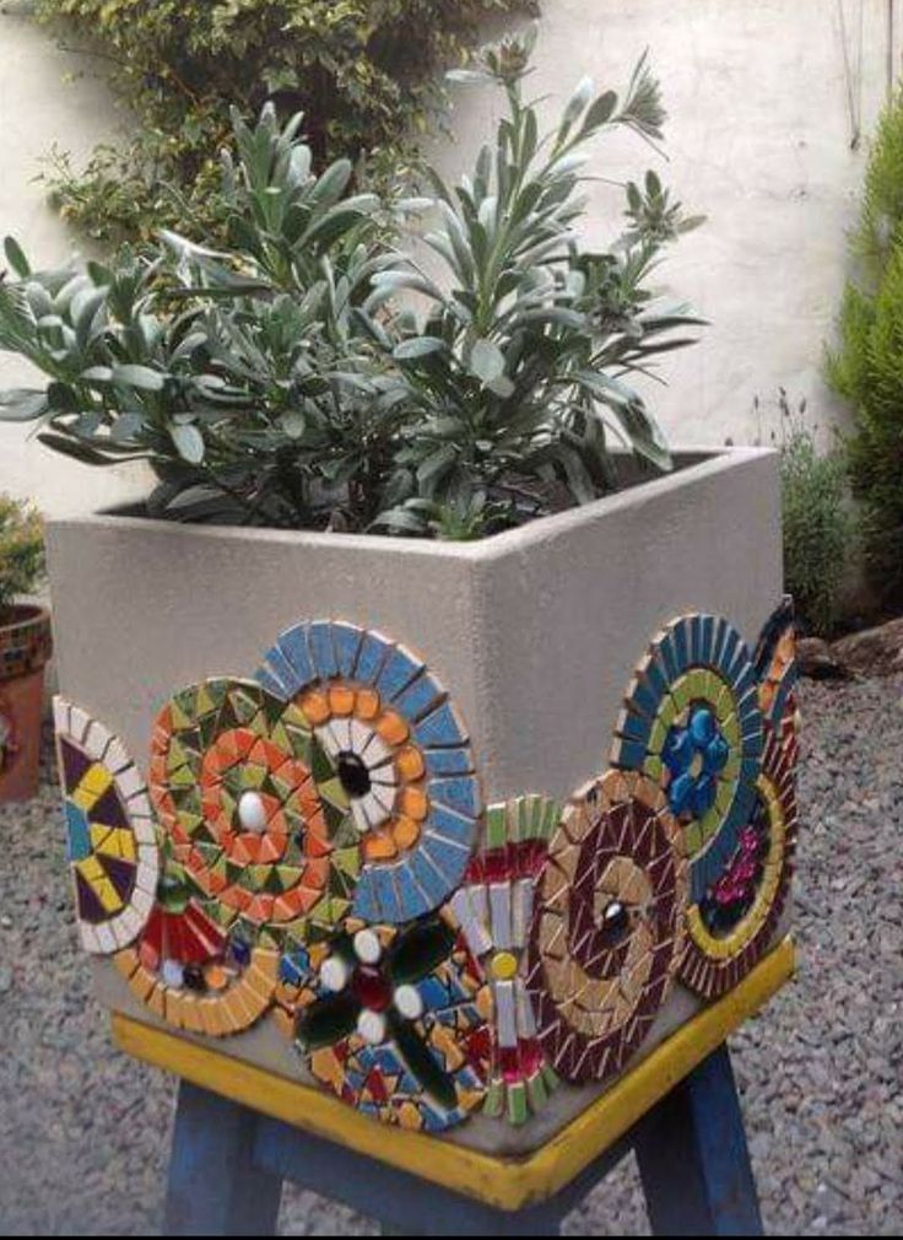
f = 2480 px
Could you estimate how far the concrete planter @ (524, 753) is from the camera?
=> The camera is 1.73 metres from the concrete planter @ (524, 753).
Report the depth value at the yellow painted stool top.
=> Somewhere near 1.76 metres.
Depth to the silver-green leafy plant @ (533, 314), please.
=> The camera is 1.82 metres from the silver-green leafy plant @ (533, 314).
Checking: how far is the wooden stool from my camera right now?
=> Close to 1.75 metres.
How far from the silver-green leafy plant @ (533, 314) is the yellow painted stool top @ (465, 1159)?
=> About 0.61 metres apart.
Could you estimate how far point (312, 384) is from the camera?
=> 1.90 metres.
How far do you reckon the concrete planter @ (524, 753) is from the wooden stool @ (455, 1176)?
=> The distance is about 0.31 metres.
